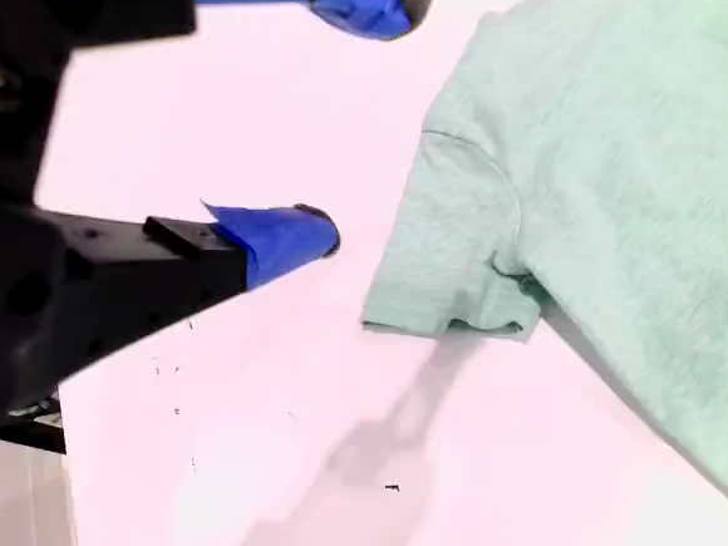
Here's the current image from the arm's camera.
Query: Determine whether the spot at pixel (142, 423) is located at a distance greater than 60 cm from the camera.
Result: no
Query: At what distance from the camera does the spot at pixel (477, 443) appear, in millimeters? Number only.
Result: 160
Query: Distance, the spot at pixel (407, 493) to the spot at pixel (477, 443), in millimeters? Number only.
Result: 28
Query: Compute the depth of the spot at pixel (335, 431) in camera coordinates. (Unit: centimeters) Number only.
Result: 19.4
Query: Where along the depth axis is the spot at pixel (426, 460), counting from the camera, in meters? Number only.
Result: 0.168
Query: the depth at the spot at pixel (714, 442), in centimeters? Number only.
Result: 12.4
